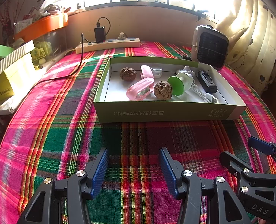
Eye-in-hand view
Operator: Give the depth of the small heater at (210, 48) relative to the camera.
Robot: 25.3 cm.
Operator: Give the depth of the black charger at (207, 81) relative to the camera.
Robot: 20.5 cm.
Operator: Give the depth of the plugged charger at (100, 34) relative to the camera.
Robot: 35.9 cm.
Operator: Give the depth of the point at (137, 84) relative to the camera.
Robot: 16.8 cm.
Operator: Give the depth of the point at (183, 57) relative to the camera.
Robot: 34.1 cm.
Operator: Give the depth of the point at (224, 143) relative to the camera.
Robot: 13.1 cm.
